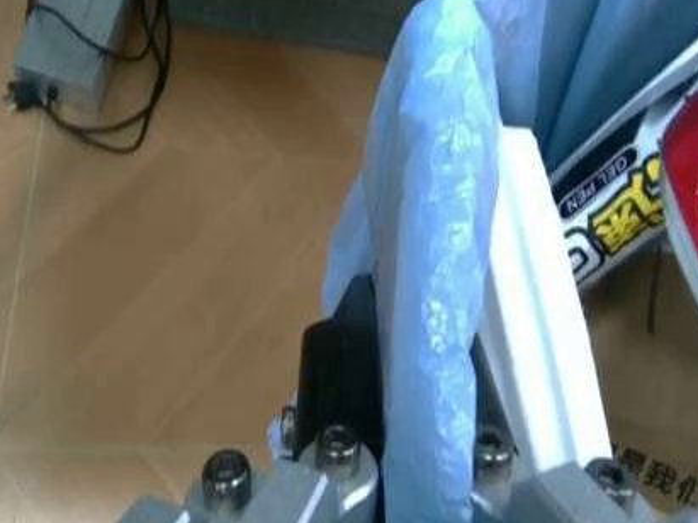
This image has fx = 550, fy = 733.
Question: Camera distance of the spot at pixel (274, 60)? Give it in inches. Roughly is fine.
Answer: 41

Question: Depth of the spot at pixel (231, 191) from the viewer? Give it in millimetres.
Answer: 924

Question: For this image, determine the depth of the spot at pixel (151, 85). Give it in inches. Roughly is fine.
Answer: 38

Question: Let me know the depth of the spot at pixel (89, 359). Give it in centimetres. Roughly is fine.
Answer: 77

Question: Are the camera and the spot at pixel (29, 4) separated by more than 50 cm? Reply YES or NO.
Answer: YES

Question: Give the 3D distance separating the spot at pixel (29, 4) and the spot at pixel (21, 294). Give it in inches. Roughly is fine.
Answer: 17

